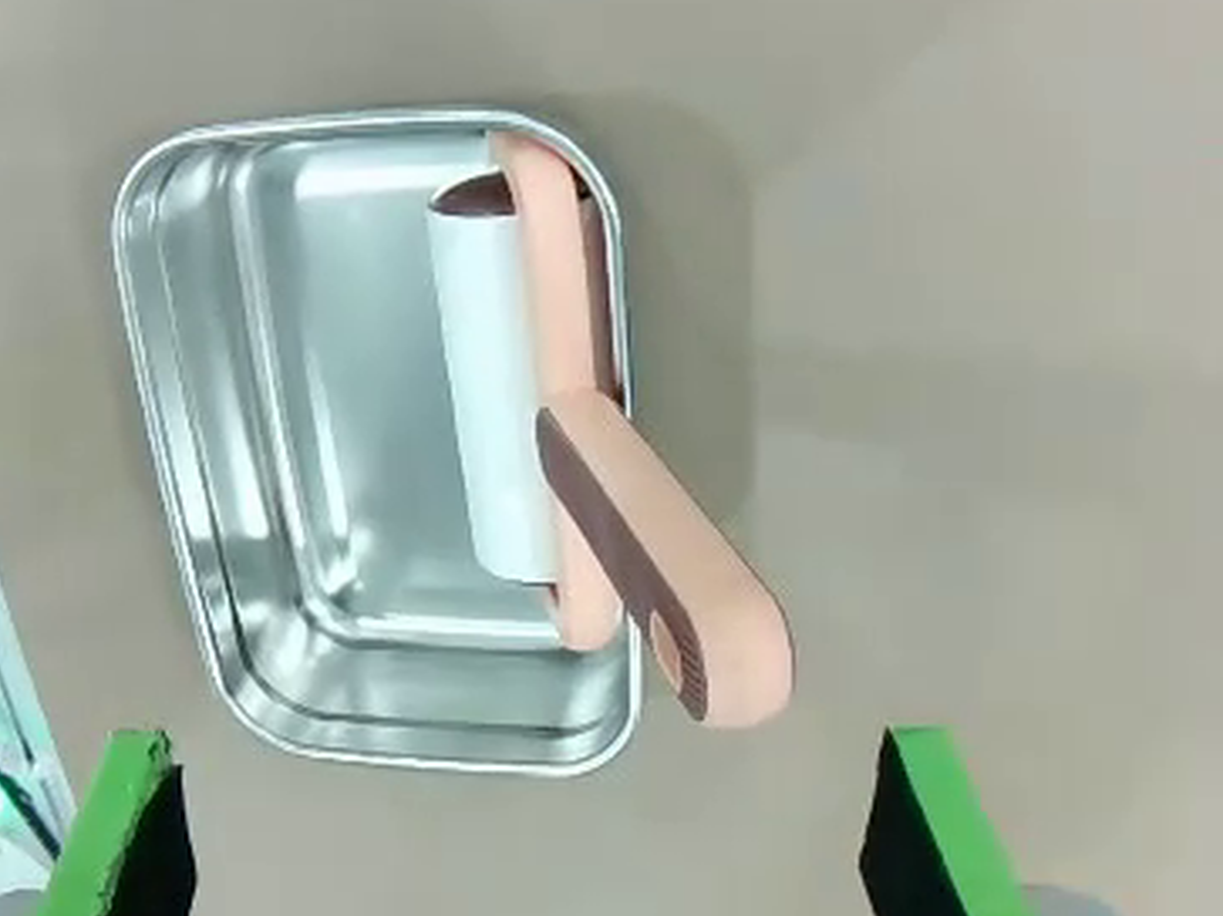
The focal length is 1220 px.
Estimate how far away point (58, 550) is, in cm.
40.8
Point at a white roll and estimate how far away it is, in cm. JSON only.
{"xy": [476, 264], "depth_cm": 28.5}
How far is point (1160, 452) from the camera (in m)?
0.32
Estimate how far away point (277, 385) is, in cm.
35.8
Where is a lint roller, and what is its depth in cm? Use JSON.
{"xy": [574, 510], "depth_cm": 25.9}
